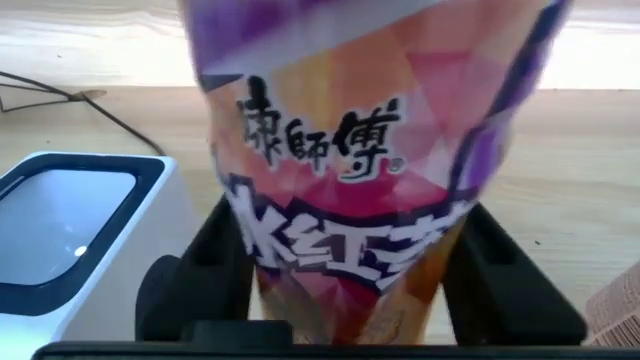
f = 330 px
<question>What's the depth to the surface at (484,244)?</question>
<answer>approx. 8.6 cm</answer>
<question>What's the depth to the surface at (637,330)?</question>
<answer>approx. 10.8 cm</answer>
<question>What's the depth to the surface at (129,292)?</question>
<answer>approx. 14.0 cm</answer>
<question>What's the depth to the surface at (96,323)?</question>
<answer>approx. 12.3 cm</answer>
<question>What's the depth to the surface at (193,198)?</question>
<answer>approx. 26.7 cm</answer>
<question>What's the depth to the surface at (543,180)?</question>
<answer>approx. 26.9 cm</answer>
